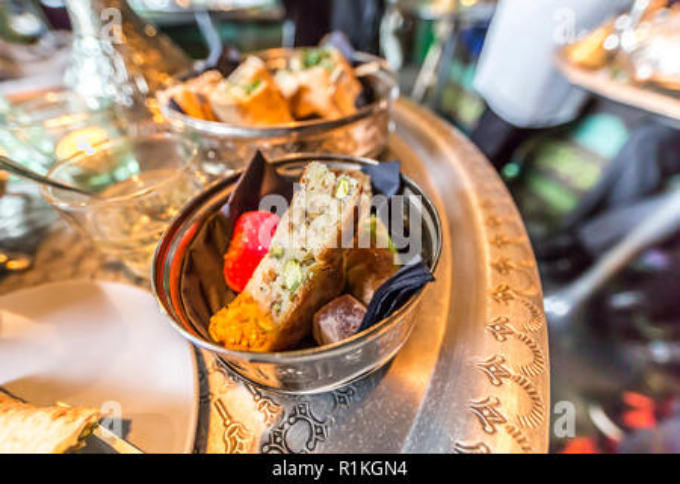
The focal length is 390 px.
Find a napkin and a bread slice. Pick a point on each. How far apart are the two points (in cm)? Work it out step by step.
Napkin: pixel (381, 183), depth ≈ 19.6 cm
Bread slice: pixel (296, 265), depth ≈ 16.2 cm
Difference across the image ≈ 5.5 cm
Depth difference = 19.6 − 16.2 = 3.4 cm
Distance = √(difference across the image² + depth difference²) = √(5.5² + 3.4²) = 6.5 cm
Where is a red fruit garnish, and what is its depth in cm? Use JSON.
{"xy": [248, 247], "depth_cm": 18.0}
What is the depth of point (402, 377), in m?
0.178
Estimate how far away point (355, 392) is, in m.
0.174
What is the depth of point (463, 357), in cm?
18.3
